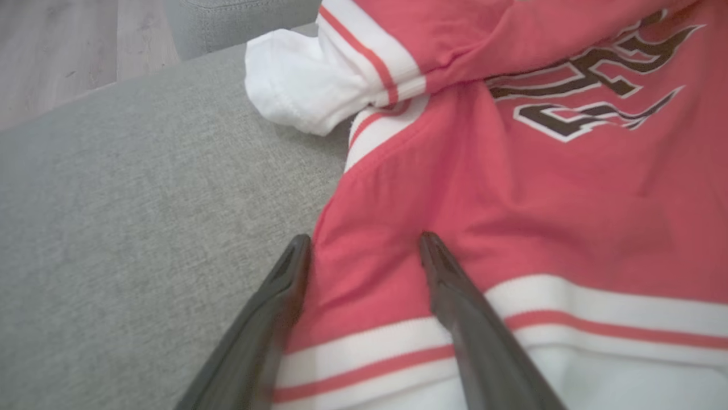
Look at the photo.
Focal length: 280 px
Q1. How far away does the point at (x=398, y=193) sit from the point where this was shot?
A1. approx. 9.6 centimeters

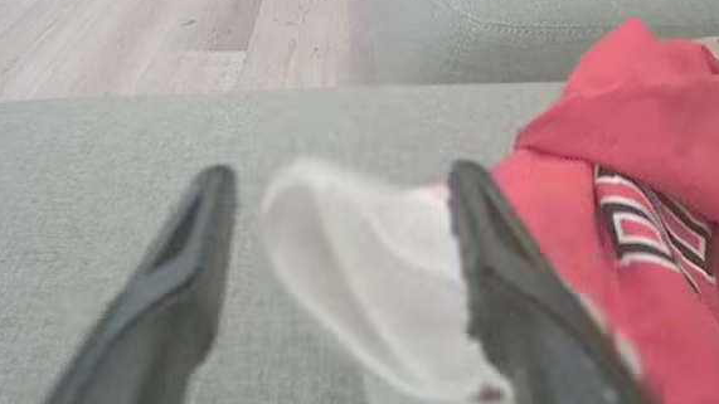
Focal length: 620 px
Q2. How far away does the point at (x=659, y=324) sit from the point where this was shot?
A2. approx. 18.3 centimeters

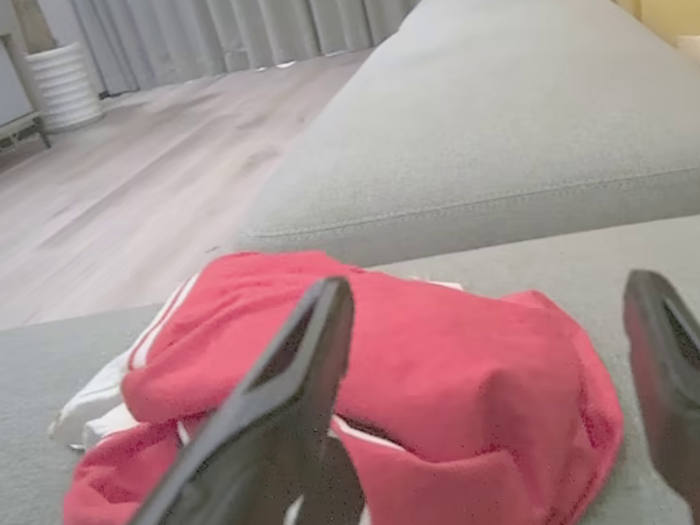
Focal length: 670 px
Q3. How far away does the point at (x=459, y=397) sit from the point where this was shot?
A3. approx. 18.6 centimeters

